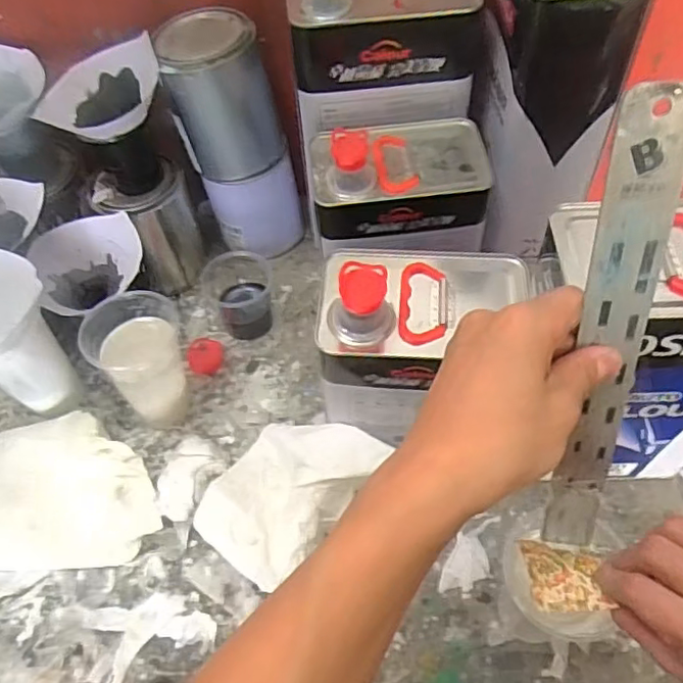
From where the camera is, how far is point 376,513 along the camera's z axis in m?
0.241

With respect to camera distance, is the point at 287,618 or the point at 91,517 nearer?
the point at 287,618

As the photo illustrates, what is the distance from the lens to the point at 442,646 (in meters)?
0.524

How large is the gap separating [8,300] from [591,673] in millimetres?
585

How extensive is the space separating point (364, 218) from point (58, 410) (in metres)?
0.380

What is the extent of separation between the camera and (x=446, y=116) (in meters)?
0.624

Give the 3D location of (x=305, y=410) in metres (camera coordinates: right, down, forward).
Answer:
(-0.038, 0.074, 0.657)

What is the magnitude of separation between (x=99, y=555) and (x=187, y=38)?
496 mm

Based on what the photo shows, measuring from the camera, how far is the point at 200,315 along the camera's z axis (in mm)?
734

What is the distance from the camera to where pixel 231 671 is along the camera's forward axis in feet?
0.709

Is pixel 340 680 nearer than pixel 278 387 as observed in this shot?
Yes

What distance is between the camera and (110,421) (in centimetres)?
66.0

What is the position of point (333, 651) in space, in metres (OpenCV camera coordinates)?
(-0.003, 0.111, 0.221)

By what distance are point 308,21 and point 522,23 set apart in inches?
7.42

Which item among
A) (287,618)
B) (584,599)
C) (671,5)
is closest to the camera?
(287,618)

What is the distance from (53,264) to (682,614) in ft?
2.120

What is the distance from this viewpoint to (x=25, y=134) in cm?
63.9

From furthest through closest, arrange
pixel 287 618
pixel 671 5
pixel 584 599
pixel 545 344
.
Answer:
pixel 671 5 > pixel 584 599 > pixel 545 344 > pixel 287 618

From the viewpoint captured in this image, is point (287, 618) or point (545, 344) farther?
point (545, 344)

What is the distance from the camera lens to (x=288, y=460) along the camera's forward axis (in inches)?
22.34

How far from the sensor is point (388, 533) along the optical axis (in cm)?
23.6

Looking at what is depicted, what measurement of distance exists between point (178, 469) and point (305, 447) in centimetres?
12.2

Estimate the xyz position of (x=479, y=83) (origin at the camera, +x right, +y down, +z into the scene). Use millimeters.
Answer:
(142, -266, 634)
